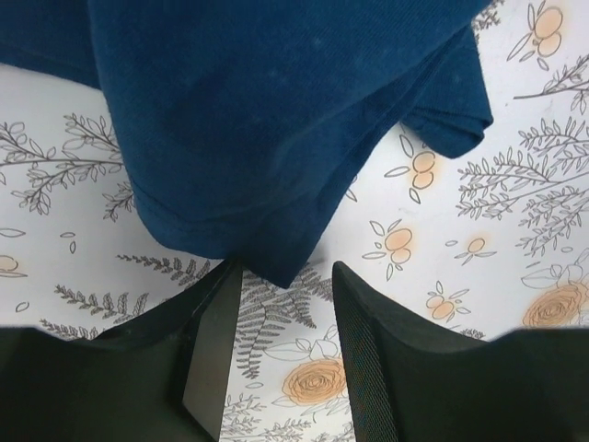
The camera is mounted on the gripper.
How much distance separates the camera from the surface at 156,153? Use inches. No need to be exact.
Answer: 3
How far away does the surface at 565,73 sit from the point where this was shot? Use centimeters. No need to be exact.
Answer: 13
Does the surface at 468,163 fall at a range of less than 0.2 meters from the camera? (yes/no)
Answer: yes
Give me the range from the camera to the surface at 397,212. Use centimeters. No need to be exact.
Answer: 15
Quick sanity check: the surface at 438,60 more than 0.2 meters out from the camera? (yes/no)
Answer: no
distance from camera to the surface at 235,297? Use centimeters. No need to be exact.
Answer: 13
